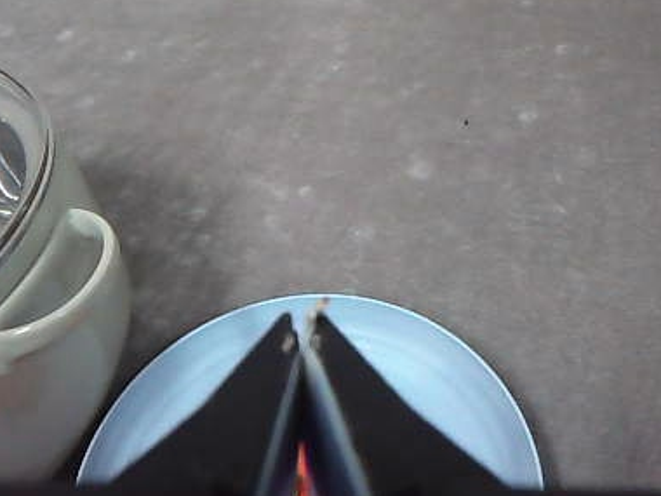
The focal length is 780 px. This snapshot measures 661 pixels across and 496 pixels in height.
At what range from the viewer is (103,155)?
56.0 centimetres

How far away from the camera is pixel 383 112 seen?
0.554 meters

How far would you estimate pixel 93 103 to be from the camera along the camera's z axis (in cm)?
60.7

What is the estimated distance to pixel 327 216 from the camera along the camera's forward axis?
0.488m

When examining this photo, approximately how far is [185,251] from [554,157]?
239mm

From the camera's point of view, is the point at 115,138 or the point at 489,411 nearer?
the point at 489,411

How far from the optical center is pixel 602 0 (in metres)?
0.615

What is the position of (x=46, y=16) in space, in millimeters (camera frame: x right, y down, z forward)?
(-268, -218, 718)

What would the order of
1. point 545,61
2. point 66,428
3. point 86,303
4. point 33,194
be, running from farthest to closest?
point 545,61, point 66,428, point 33,194, point 86,303

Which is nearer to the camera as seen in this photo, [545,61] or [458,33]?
[545,61]

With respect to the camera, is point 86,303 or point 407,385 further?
point 407,385

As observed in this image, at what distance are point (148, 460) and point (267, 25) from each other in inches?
24.02

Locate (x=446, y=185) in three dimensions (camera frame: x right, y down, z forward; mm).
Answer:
(73, -40, 495)

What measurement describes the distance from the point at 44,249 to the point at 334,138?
0.261 meters

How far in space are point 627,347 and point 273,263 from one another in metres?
0.196

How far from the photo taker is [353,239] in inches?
18.62

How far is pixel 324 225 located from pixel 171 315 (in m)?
0.108

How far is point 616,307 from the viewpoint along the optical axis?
0.417 m

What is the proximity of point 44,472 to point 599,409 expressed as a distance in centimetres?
25.5

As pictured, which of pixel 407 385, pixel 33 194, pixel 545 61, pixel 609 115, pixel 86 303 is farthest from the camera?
pixel 545 61

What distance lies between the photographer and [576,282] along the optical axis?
43.1cm

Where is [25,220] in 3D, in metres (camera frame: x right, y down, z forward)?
(-0.124, -0.011, 0.315)

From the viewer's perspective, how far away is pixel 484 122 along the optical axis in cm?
53.2
